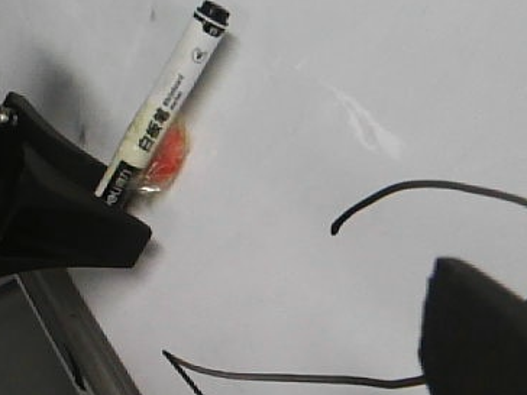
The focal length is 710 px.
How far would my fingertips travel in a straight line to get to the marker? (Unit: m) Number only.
0.200
